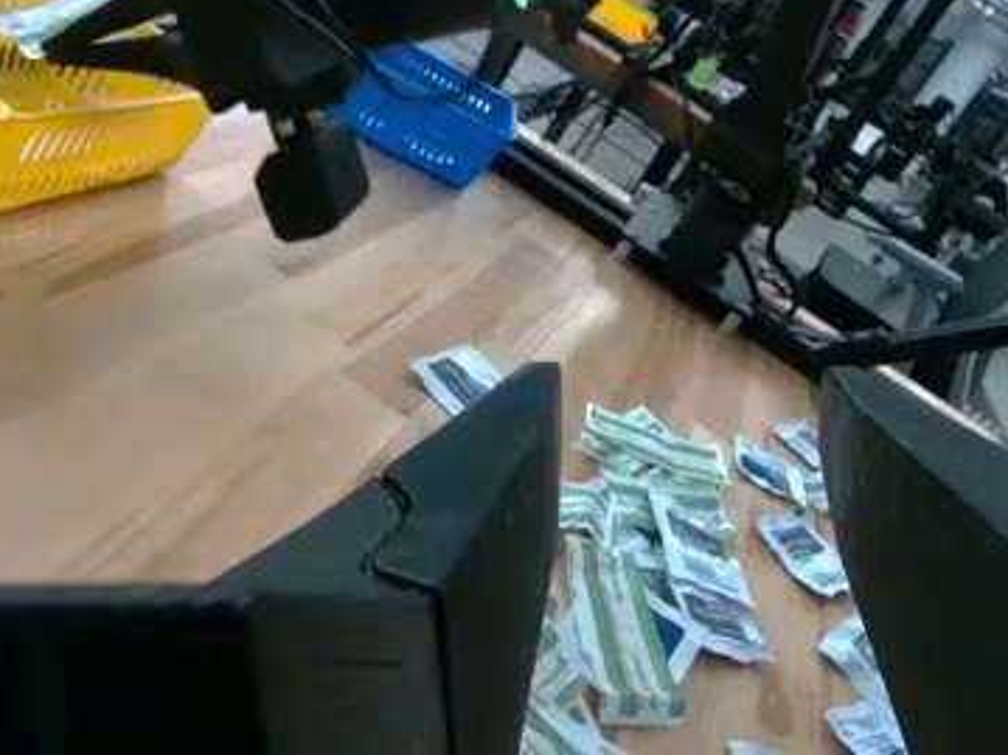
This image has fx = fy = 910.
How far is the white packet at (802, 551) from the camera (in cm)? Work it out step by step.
True span ≈ 5.3 cm
Edges: (771, 517), (841, 594)
Span in the image = √((841 - 771)² + (594 - 517)²) = 104 px
Distance = focal length × true span / span in the image = 910 × 5.3 / 104 = 46.4 cm
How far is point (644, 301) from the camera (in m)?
0.696
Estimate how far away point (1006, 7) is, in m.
4.170
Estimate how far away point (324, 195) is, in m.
0.368
